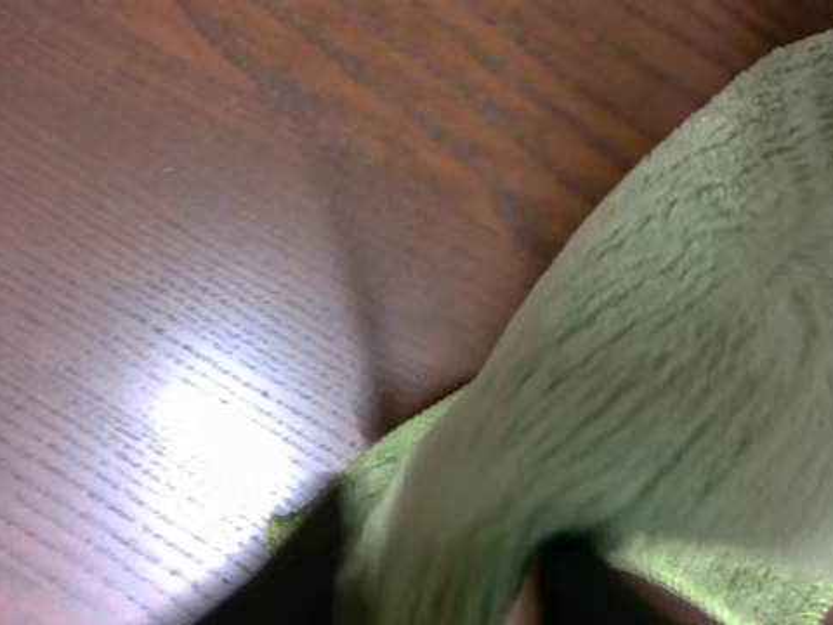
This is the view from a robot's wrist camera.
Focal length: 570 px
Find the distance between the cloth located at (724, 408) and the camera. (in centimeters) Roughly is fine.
15cm.

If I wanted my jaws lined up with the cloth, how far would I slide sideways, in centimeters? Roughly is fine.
Right 8cm.

